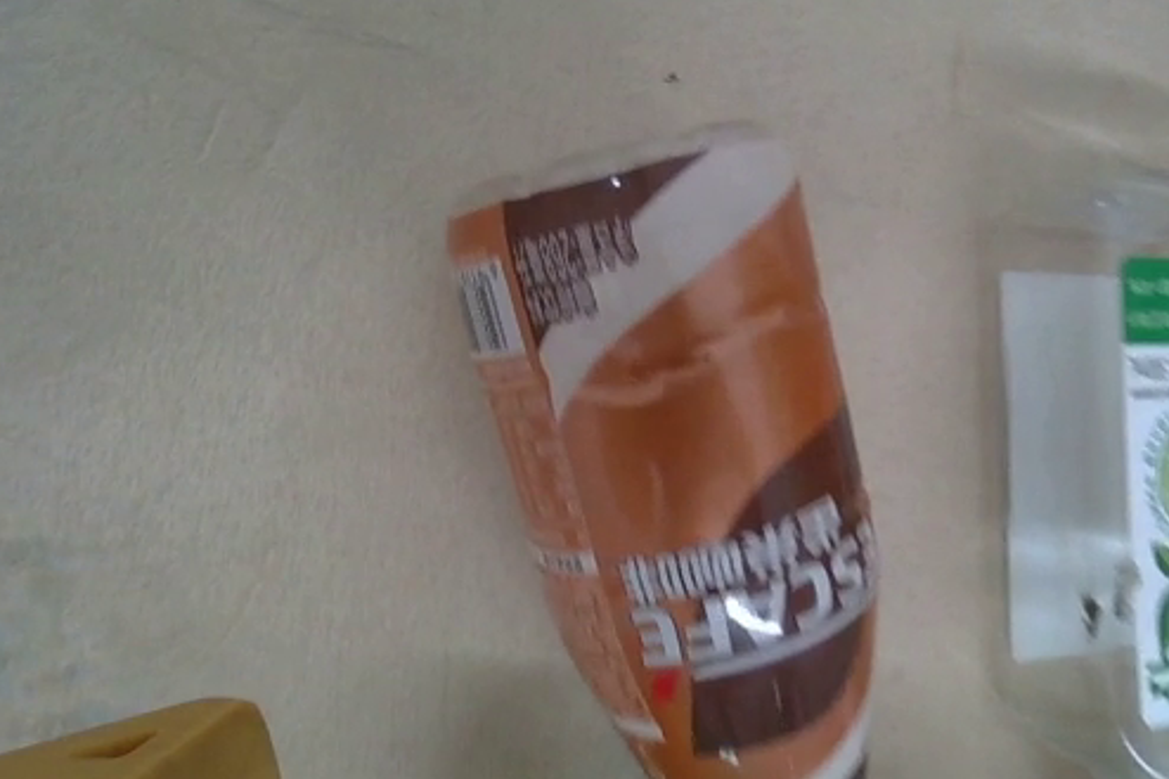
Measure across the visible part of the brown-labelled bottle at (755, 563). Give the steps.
Actual size ≈ 5.2 cm
Edges: (553, 609), (871, 538)
Size in the image = √((871 − 553)² + (609 − 538)²) = 326 px
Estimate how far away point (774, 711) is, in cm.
14.2
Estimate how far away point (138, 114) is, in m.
0.160
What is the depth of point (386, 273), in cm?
17.3
